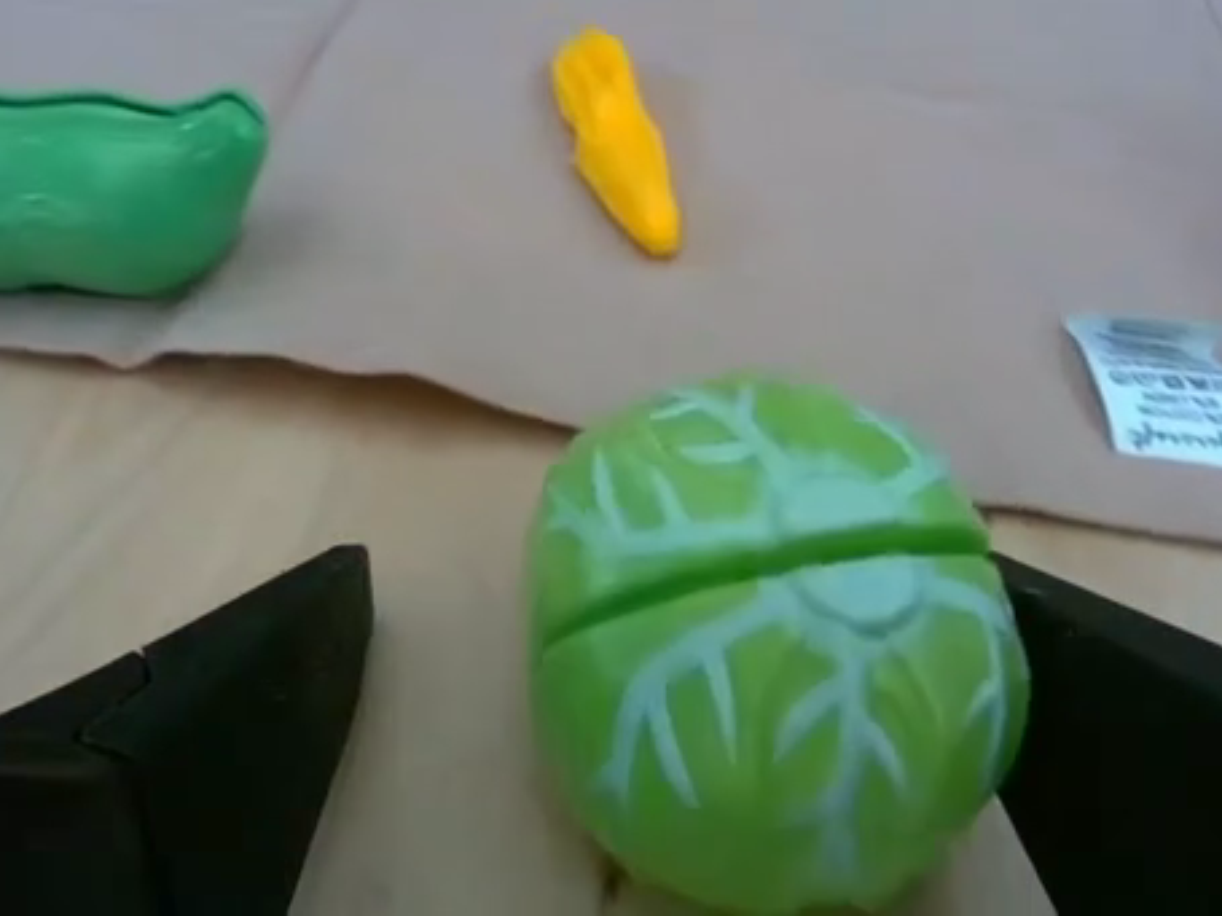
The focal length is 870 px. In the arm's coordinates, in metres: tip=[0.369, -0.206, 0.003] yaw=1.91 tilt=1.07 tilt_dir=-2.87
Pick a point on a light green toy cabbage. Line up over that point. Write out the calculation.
Light green toy cabbage: at (777, 662)
Where the gripper would land: (631, 593)
Offset right in the picture ≈ 0.005 m
Offset up in the picture ≈ -0.026 m
Picture right, in the arm's axes = (cos(yaw), sin(yaw)) = (cos(1.91), sin(1.91)) = (-0.333, 0.943)
Picture up, in the arm's axes = (-sin(yaw), cos(yaw)) = (-0.943, -0.333)
Move = offset right · picture right + offset up · picture up = 0.005 · (-0.333, 0.943) + (-0.026) · (-0.943, -0.333) = (0.023, 0.013) m
New position = tip + move = (0.369, -0.206) + (0.023, 0.013) = (0.392, -0.193) m
Distance to move = √(0.023² + 0.013²) = 0.026 m
Lined up before the move (within 0.02 m)? 0.026 ≥ 0.02, so no
